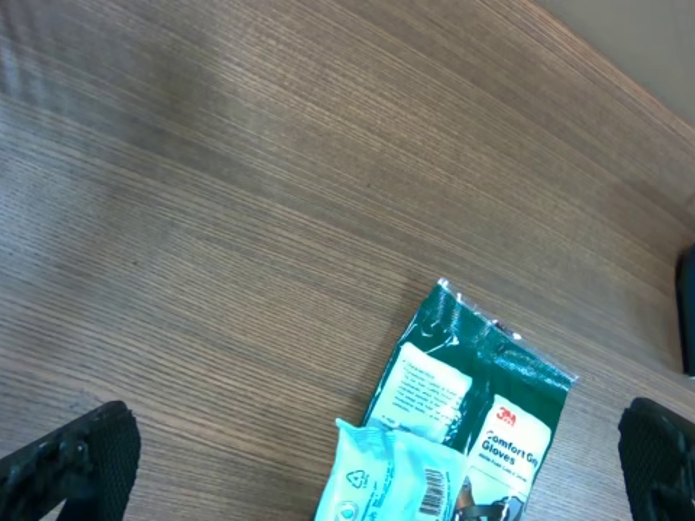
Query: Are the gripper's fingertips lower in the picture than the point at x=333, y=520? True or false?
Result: false
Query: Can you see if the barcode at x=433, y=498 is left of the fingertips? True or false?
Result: false
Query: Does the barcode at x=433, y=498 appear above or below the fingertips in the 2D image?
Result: below
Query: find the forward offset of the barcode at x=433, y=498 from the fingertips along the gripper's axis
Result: 103 mm
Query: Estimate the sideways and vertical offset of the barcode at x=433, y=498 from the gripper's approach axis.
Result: 30 mm to the right, 158 mm down
